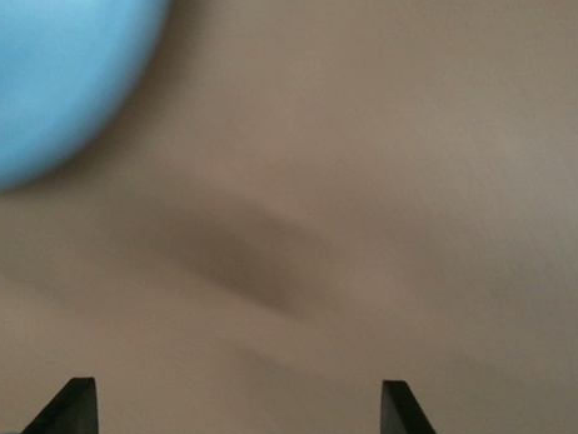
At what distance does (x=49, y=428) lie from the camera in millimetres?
116

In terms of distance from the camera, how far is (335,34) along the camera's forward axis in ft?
0.598

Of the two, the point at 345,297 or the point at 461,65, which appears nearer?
the point at 461,65

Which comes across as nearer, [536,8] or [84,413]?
[84,413]

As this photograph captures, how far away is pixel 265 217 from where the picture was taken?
200mm

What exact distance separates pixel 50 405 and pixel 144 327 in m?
0.088

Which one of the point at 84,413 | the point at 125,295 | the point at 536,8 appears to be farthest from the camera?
the point at 125,295

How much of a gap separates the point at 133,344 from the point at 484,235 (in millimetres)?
159

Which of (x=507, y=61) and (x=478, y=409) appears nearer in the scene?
(x=507, y=61)

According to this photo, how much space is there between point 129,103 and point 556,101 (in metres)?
0.163

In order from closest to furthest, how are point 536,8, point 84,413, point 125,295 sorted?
point 84,413 → point 536,8 → point 125,295

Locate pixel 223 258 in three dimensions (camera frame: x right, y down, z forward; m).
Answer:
(-0.028, 0.018, 0.205)

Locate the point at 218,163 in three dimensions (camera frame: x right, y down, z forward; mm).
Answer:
(-29, -22, 195)

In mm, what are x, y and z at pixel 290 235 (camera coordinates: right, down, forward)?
(1, 8, 201)

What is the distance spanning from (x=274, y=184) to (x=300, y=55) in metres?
0.050

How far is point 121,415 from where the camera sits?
0.225m

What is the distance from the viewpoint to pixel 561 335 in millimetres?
208

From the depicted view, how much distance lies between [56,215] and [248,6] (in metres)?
0.117

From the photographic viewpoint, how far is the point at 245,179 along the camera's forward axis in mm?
196

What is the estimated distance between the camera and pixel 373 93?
0.614 feet

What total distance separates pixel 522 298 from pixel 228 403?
137 mm

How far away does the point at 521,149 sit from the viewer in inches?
7.50

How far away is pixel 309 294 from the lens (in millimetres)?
207
